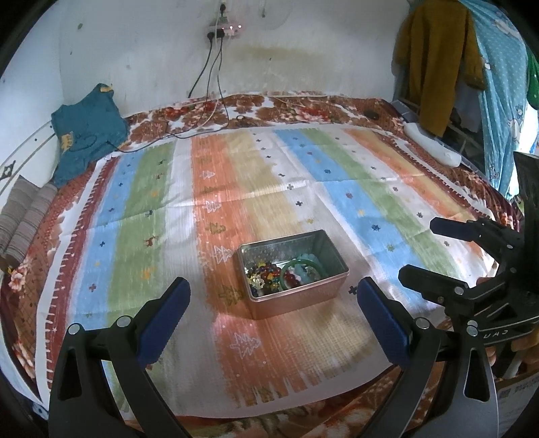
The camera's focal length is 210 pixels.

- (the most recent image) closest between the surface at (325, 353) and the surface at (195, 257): The surface at (325, 353).
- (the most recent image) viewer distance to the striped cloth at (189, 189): 0.481 meters.
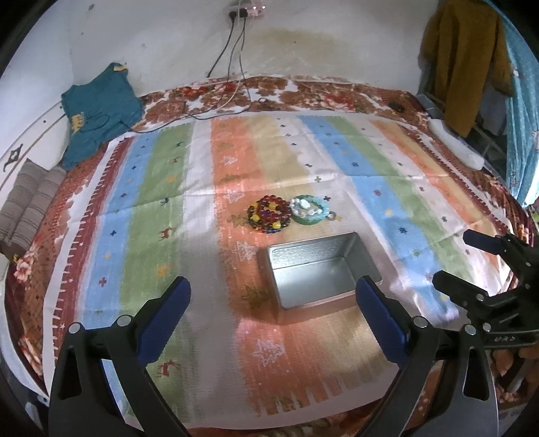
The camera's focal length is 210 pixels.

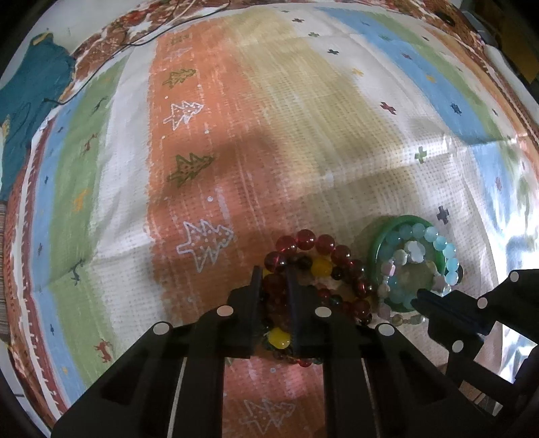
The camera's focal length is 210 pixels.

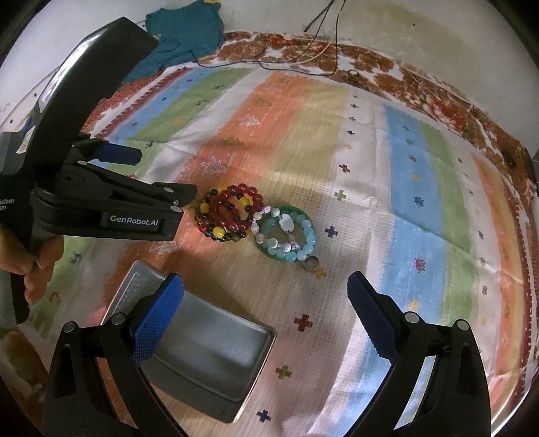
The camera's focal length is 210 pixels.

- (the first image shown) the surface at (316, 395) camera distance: 0.181 meters.
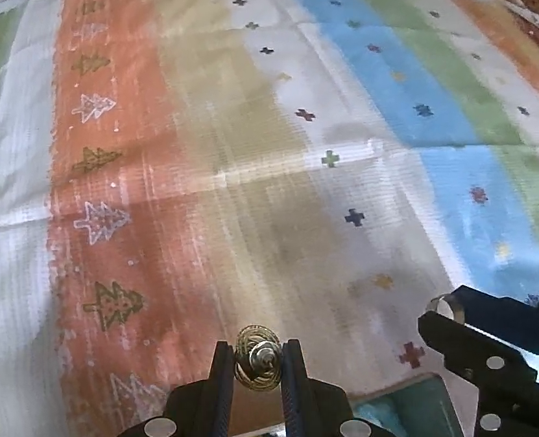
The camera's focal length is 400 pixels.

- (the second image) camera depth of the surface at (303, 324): 0.260 meters.
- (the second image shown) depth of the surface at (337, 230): 0.376 meters.
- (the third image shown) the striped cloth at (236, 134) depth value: 0.158 meters.
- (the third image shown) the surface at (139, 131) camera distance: 0.166 meters.
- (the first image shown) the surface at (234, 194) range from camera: 0.473 meters.
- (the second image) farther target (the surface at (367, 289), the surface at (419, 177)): The surface at (419, 177).
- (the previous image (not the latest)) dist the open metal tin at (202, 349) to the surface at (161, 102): 0.535 meters.
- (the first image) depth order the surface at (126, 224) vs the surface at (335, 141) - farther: The surface at (335, 141).
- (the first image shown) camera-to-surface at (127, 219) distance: 0.390 meters.
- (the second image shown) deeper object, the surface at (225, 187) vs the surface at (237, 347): The surface at (225, 187).
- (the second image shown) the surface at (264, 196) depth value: 0.422 meters.
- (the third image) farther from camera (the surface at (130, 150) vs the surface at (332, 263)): The surface at (130, 150).
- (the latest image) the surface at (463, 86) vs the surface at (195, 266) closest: The surface at (195, 266).
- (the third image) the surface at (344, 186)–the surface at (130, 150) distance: 0.199 meters.
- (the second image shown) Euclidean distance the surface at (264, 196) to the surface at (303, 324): 0.260 meters.
